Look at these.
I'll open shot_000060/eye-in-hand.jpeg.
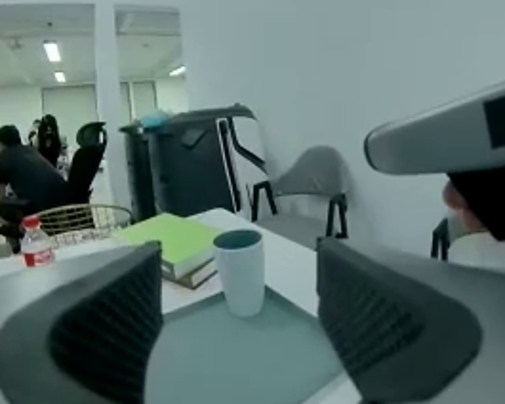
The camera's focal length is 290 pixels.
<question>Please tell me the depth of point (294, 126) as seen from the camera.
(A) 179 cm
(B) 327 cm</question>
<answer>(A) 179 cm</answer>
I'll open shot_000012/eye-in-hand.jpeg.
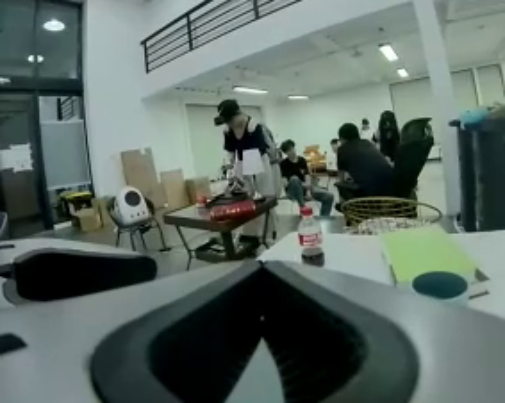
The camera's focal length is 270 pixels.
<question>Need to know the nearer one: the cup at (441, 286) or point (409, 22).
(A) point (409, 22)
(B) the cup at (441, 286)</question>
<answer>(B) the cup at (441, 286)</answer>
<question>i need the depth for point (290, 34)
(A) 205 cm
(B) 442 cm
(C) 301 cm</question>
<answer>(C) 301 cm</answer>
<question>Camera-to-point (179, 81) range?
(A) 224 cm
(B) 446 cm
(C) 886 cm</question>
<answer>(B) 446 cm</answer>
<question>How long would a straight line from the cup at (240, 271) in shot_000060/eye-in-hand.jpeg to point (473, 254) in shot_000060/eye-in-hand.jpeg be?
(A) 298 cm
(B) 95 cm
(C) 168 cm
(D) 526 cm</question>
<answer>(B) 95 cm</answer>
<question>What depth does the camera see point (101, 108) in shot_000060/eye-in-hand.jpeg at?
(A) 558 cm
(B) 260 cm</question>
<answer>(B) 260 cm</answer>
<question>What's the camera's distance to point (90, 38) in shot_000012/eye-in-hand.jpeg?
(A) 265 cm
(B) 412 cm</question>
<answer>(B) 412 cm</answer>
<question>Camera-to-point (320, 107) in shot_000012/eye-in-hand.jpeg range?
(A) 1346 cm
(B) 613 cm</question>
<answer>(B) 613 cm</answer>
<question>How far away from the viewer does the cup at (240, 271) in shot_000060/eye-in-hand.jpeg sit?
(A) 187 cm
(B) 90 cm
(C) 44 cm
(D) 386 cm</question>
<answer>(C) 44 cm</answer>
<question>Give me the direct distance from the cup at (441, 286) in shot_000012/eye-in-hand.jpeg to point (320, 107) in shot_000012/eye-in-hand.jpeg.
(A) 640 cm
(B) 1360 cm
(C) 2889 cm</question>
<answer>(A) 640 cm</answer>
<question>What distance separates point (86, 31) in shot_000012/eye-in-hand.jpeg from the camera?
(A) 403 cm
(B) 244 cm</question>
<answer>(A) 403 cm</answer>
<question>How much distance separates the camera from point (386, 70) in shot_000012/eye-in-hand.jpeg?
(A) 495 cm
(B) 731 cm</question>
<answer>(A) 495 cm</answer>
